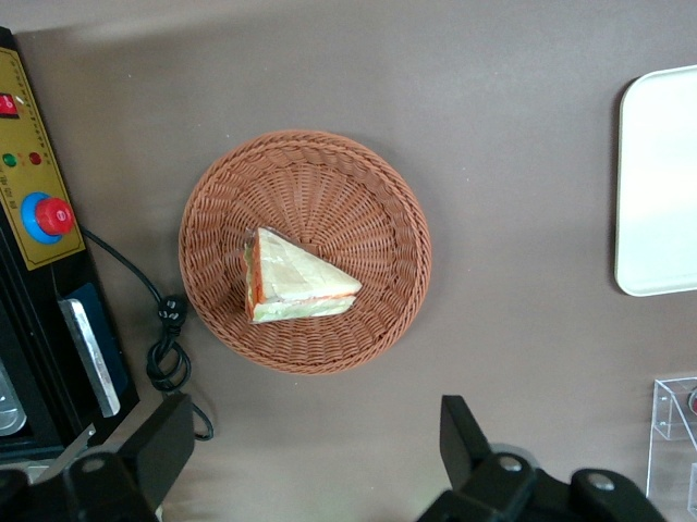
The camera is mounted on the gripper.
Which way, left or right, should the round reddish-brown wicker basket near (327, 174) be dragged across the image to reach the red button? left
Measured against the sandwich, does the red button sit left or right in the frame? left
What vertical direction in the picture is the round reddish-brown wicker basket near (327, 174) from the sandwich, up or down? up
